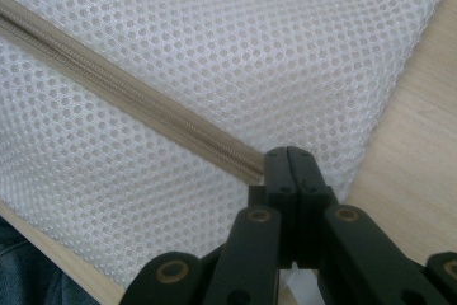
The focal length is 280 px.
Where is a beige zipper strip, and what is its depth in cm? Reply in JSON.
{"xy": [23, 27], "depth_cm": 12.2}
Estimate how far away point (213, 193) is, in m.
0.102
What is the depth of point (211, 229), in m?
0.102
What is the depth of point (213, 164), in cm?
10.1
